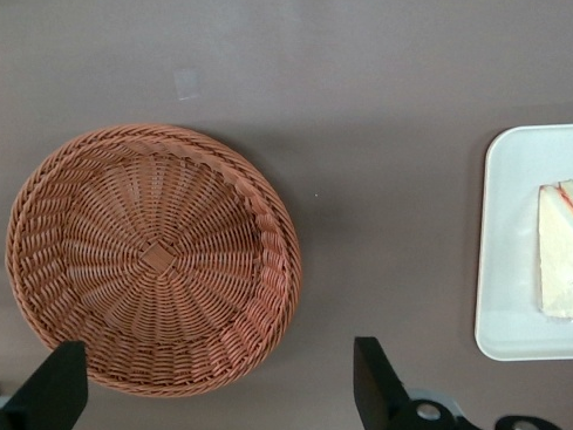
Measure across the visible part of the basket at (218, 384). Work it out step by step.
Physical size ~ 29.4 cm
Opposite edges: (34, 171), (276, 346)
Size in the image = sqrt((276 - 34)**2 + (346 - 171)**2) = 299 px
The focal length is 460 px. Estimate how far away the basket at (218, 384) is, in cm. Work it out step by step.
Depth = focal length * physical size / size in the image = 460 * 29.4 / 299 = 45.2 cm
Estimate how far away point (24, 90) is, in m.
0.47
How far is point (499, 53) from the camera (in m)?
0.45
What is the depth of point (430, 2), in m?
0.44
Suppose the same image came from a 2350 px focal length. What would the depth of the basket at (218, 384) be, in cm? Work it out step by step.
Depth = focal length * physical size / size in the image = 2350 * 29.4 / 299 = 231.1 cm
